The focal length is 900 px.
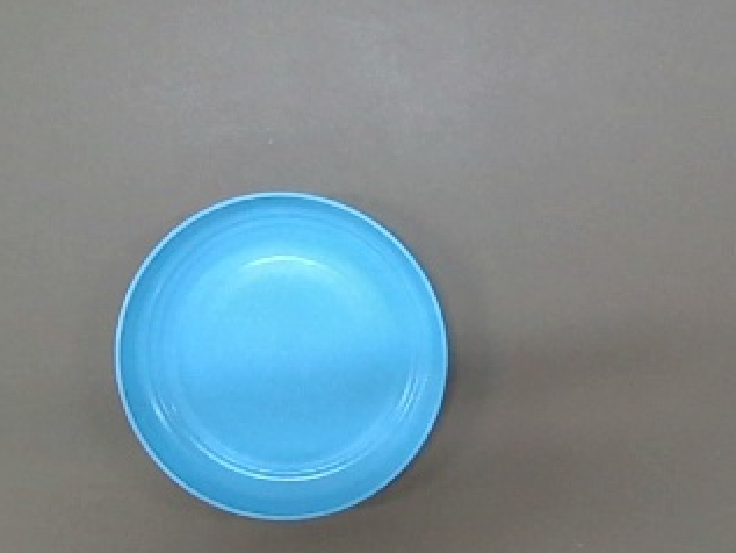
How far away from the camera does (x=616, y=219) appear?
1.796 feet

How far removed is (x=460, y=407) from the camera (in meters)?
0.561

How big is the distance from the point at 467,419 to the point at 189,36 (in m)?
0.289

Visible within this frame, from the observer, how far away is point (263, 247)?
548 mm

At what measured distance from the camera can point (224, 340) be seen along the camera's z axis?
0.555 metres

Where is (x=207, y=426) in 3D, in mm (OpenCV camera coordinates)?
(-99, 92, 559)

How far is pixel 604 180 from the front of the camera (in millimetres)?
545

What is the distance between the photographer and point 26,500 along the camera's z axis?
22.49 inches

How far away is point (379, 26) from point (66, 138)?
7.93 inches

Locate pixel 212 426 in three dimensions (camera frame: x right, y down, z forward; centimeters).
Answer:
(-9.6, 9.2, 55.9)

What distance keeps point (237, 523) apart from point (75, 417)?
12.1cm

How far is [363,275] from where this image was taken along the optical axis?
1.797 feet

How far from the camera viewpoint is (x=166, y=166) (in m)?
0.550

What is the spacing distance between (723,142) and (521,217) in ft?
0.431

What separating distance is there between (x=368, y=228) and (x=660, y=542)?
0.273m

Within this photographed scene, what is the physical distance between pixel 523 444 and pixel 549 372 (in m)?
0.048

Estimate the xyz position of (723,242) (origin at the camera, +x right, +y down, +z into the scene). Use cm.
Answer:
(21.9, -2.1, 54.8)

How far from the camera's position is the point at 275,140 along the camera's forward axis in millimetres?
547
